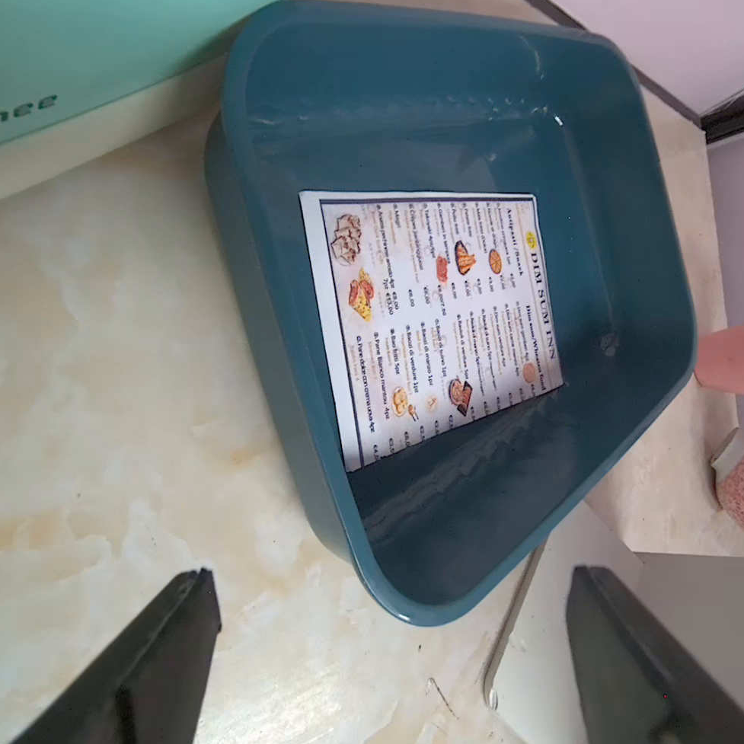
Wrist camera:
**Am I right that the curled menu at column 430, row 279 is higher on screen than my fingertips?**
Yes.

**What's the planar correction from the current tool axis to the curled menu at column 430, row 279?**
It's 2.7 cm to the right and 3.8 cm down.

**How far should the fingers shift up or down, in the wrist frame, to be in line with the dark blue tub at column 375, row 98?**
A correction of 5.9 cm up.

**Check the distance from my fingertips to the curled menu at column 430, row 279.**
Approximately 23.5 cm.

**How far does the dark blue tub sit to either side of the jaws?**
Should be 0.7 cm to the left.

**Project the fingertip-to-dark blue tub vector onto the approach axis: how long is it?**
Close to 24.4 cm.

